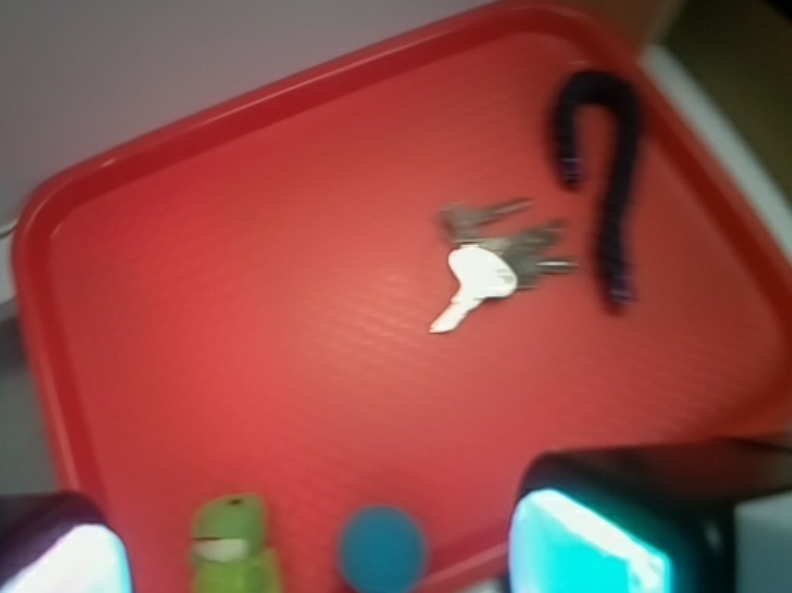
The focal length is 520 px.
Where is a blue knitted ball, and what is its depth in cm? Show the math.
Pixel: (383, 546)
Opposite edges: (339, 553), (425, 553)
Apparent size = 425 - 339 = 86 px
Physical size: about 4.0 cm
Depth = focal length * physical size / apparent size = 520 * 4.0 / 86 = 24.2 cm
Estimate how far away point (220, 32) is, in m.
0.293
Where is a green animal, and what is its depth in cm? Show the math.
Pixel: (236, 585)
Opposite edges: (193, 592), (279, 577)
Apparent size = sqrt((279 - 193)^2 + (592 - 577)^2) = 87 px
Physical size: about 4.0 cm
Depth = focal length * physical size / apparent size = 520 * 4.0 / 87 = 23.9 cm
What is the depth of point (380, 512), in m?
0.244
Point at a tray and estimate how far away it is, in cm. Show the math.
Pixel: (232, 276)
Opposite edges: (56, 463), (733, 187)
Apparent size = sqrt((733 - 56)^2 + (463 - 187)^2) = 731 px
Physical size: about 41.1 cm
Depth = focal length * physical size / apparent size = 520 * 41.1 / 731 = 29.2 cm
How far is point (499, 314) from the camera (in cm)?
28.8
